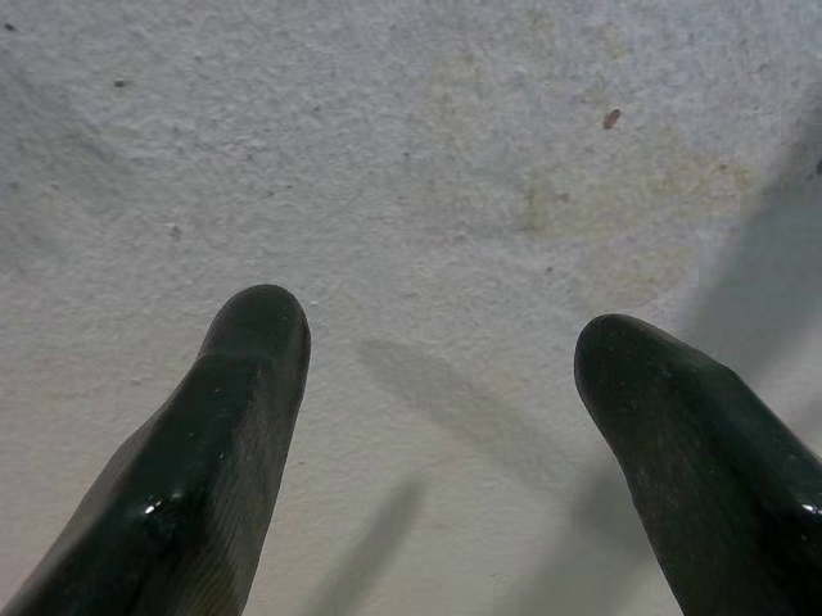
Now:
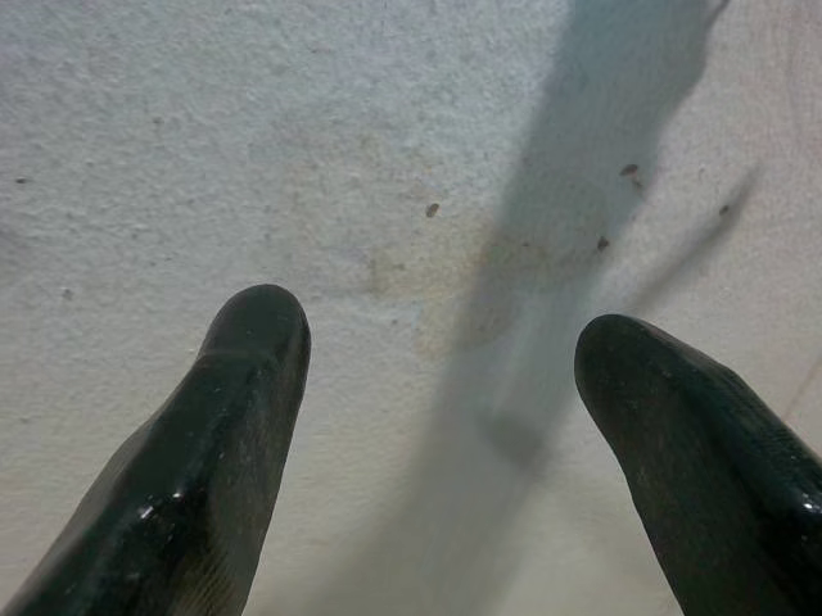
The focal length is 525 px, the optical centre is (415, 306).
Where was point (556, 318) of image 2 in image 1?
[745, 267]
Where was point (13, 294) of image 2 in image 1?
[117, 232]
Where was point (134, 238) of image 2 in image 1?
[249, 159]
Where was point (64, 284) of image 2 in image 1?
[172, 219]
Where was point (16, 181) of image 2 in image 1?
[114, 84]
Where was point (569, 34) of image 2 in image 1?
out of view
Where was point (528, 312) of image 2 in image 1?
[711, 259]
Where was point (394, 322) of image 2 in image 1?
[549, 270]
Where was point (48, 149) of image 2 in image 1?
[149, 38]
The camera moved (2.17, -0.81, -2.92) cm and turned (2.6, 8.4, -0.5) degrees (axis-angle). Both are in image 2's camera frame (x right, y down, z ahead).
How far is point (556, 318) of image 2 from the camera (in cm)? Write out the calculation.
Same point in image 1: (745, 267)
Lens distortion: small
Without the rotation = (745, 267) rotated by (-2.6, -8.4, 0.5) degrees = (646, 295)
Shift in x = 646 - 556 = 90 px
Pixels from centre = 646 - 415 = 231 px
Depth = (focal length · move right - pixels from centre · move ahead) / shift = (525 · 2.17 - 231 · (-2.92)) / 90 = (1139.25 - (-674.52)) / 90 = 1813.77 / 90 = 20.2 cm
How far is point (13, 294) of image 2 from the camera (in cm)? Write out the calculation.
Same point in image 1: (117, 232)
Lens distortion: small
Without the rotation = (117, 232) rotated by (-2.6, -8.4, 0.5) degrees = (8, 247)
Shift in y = 247 - 294 = -47 px
Pixels from centre = 247 - 306 = -59 px
Depth = (focal length · move down - pixels from centre · move ahead) / shift = (525 · (-0.81) - (-59) · (-2.92)) / (-47) = (-425.25 - 172.28) / (-47) = -597.53 / (-47) = 12.7 cm
